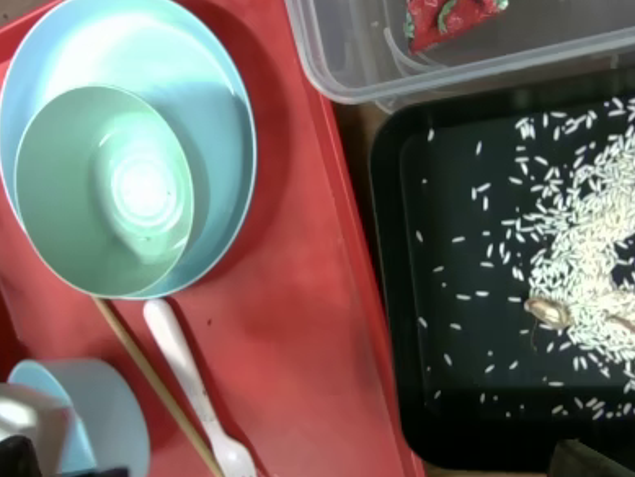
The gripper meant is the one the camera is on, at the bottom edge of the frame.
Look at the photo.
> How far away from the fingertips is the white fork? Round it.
About 11 inches
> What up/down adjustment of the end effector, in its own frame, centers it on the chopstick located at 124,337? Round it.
Down 5 inches
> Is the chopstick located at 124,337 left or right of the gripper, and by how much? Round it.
Left 5 inches
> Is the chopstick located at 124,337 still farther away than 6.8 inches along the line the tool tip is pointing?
Yes
